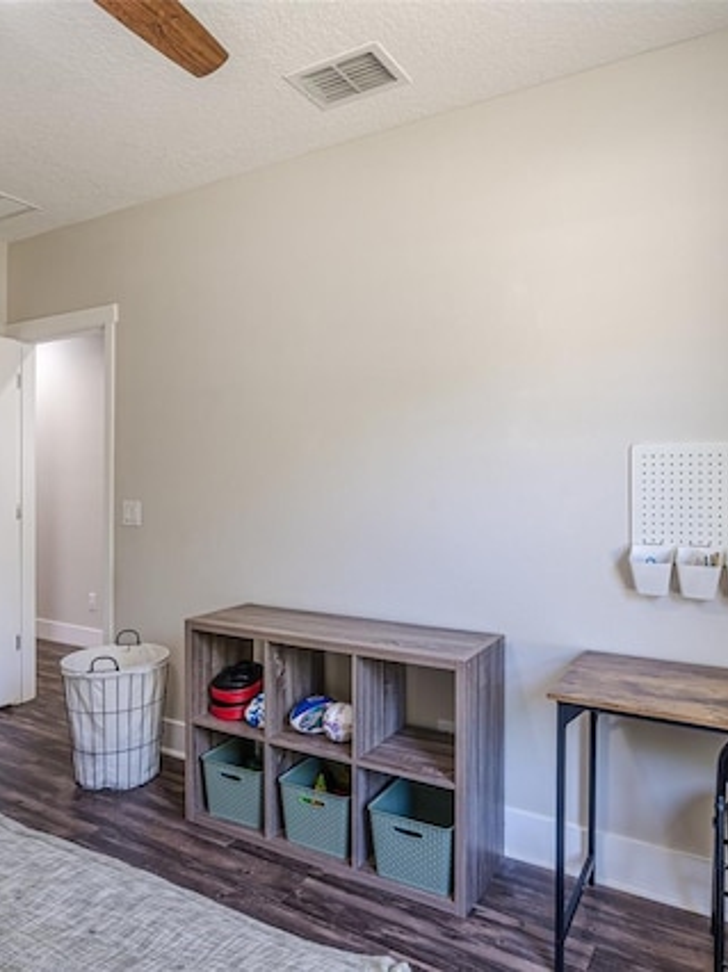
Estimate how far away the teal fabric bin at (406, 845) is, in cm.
212.7
